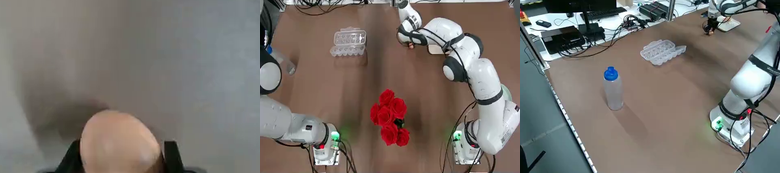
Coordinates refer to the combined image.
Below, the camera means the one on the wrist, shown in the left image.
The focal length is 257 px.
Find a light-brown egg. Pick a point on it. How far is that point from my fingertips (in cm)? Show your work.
Where the fingertips would meet: pixel (126, 150), depth ≈ 15.6 cm
Light-brown egg: pixel (121, 160), depth ≈ 12.4 cm
Ahead = object depth - fingertip depth = 12.4 - 15.6 = -3.2 cm
Right of the fingertips ≈ -0.1 cm
Down from the fingertips ≈ -0.6 cm
Total distance = sqrt(ahead^2 + right^2 + down^2) = sqrt((-3.2)^2 + (-0.1)^2 + (-0.6)^2) = 3.3 cm
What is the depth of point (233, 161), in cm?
19.1
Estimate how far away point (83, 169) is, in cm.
13.6
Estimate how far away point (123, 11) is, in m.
0.155
